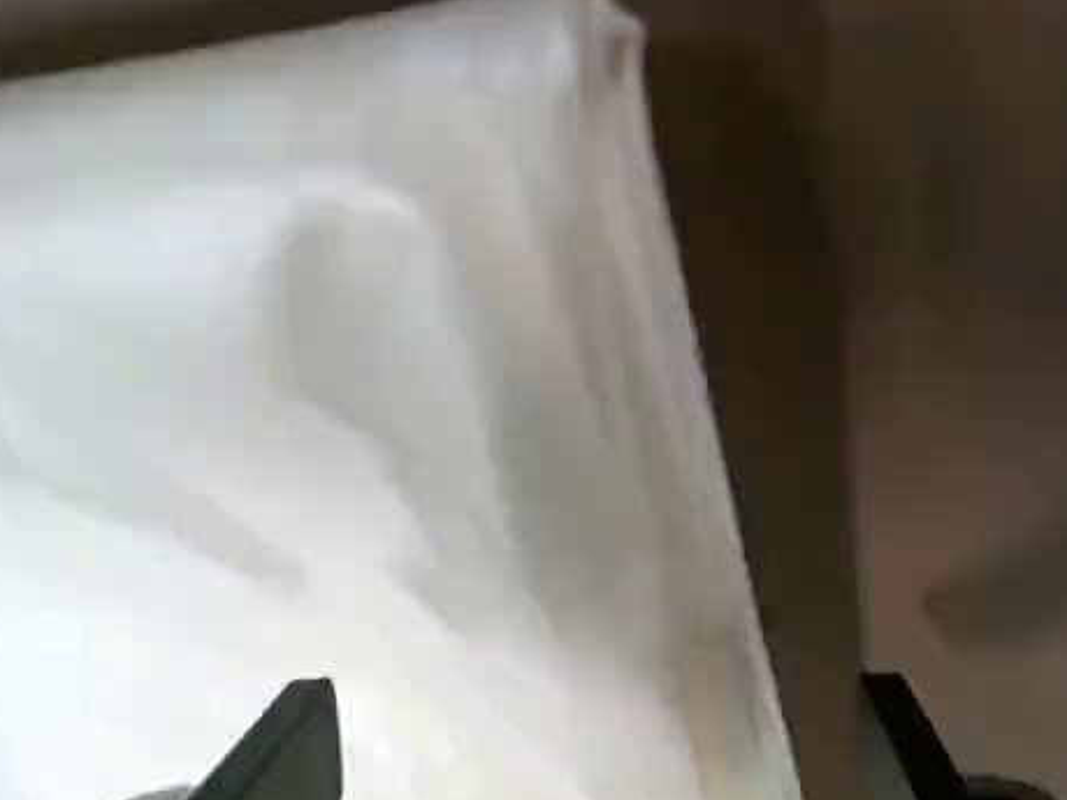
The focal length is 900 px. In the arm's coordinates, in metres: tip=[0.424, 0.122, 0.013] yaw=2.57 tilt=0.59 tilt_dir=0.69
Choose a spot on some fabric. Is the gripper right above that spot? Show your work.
Fabric: at (305, 353)
Going straight down, the gripper lands at: (605, 682)
Gap right in the picture ~ -0.039 m
Gap up in the picture ~ 0.066 m
Picture right, in the arm's axes = (cos(yaw), sin(yaw)) = (cos(2.57), sin(2.57)) = (-0.841, 0.541)
Picture up, in the arm's axes = (-sin(yaw), cos(yaw)) = (-0.541, -0.841)
Move = gap right * picture right + gap up * picture up = -0.039 * (-0.841, 0.541) + 0.066 * (-0.541, -0.841) = (-0.003, -0.077) m
Goal = tip + move = (0.424, 0.122) + (-0.003, -0.077) = (0.421, 0.045) m
Distance to move = sqrt((-0.003)**2 + (-0.077)**2) = 0.077 m
Lined up (within 0.02 m)? 0.077 >= 0.02, so no
